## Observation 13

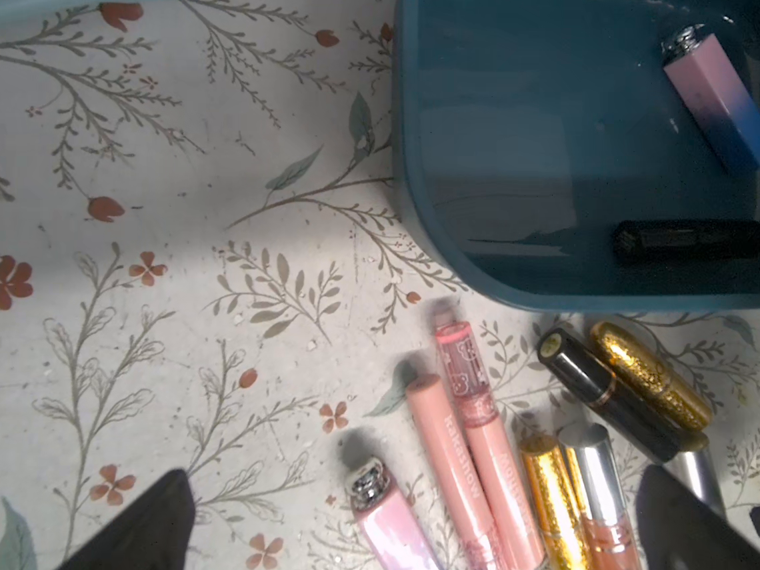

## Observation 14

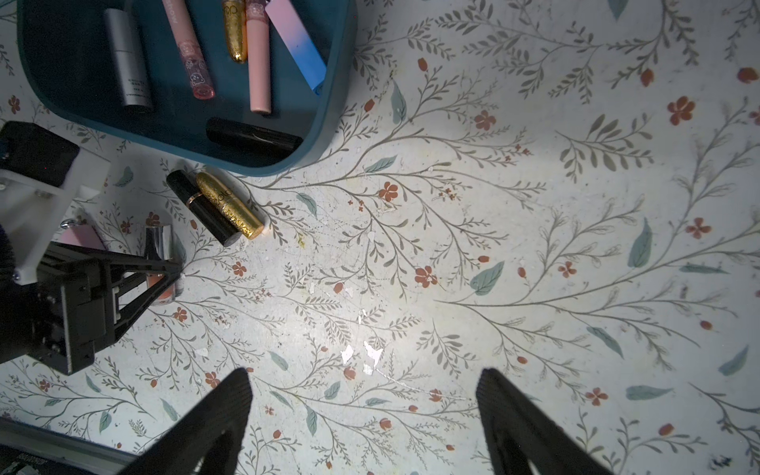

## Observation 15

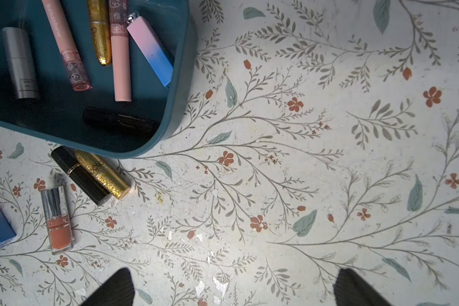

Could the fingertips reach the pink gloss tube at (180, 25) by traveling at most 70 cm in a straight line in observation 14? yes
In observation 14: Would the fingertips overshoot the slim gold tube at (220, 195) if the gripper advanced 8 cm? no
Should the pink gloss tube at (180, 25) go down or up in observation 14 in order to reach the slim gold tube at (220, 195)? down
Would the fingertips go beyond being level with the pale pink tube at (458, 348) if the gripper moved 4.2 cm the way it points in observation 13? no
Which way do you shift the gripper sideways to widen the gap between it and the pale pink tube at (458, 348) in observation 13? left
